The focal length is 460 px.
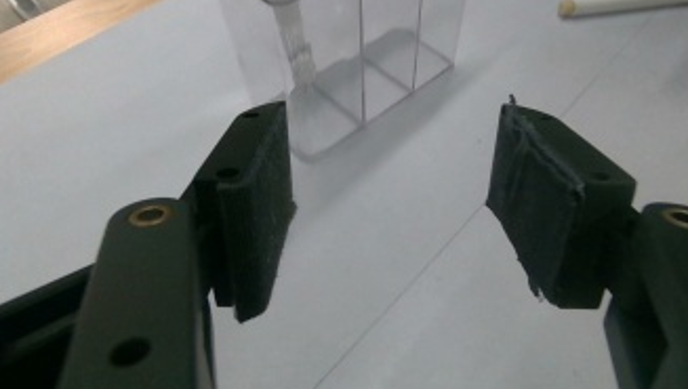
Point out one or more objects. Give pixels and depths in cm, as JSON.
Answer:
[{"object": "organizer", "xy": [369, 26], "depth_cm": 21.8}]

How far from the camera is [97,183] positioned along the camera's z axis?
0.855 feet

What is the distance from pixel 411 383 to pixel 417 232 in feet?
0.237

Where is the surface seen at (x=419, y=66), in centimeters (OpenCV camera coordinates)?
(4.6, -7.8, 27.3)

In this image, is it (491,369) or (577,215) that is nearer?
(577,215)

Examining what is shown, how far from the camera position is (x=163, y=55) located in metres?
0.325

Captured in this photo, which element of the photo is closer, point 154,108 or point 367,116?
point 367,116

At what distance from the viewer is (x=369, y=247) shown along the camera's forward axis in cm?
22.7

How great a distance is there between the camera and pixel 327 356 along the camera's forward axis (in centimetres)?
19.8

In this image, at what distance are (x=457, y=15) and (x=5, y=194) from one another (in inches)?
10.93

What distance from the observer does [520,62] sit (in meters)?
0.298

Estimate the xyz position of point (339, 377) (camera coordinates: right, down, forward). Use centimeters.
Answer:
(-0.2, 7.6, 19.3)

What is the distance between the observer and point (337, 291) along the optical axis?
0.704 ft

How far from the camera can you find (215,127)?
281mm

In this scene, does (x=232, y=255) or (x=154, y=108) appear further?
(x=154, y=108)

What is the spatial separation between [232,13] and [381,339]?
16.6 cm

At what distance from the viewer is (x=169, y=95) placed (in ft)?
0.983
